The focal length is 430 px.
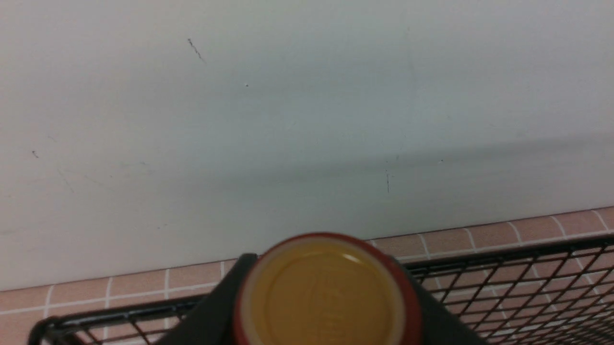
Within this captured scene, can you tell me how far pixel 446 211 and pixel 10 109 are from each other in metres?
0.338

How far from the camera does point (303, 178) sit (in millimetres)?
313

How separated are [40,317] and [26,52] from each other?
248mm

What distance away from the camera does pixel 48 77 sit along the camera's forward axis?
206mm

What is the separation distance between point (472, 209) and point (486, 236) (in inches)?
1.74

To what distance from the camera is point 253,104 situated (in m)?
0.246

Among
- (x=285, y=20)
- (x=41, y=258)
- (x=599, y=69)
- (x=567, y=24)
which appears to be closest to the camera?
(x=285, y=20)

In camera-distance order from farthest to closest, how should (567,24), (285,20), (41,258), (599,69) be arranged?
(41,258)
(599,69)
(567,24)
(285,20)

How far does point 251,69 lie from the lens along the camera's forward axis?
0.743 ft

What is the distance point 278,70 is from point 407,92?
0.277ft

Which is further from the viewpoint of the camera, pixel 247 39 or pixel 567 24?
pixel 567 24

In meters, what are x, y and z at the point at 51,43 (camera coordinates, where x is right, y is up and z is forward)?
(-0.114, 0.059, 0.193)

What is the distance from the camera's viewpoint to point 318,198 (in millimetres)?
337

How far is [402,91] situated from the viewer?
0.867ft

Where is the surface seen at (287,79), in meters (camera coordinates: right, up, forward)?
(-0.012, 0.054, 0.237)

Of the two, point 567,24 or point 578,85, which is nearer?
point 567,24

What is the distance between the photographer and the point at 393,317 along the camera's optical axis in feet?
0.241

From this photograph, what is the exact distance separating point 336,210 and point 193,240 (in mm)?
121

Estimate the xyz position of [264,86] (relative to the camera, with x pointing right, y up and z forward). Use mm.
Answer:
(-24, 50, 237)

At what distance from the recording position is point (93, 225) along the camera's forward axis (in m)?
0.315

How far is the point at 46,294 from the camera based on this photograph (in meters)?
0.362

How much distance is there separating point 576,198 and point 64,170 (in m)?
0.463

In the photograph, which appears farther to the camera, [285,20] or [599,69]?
[599,69]
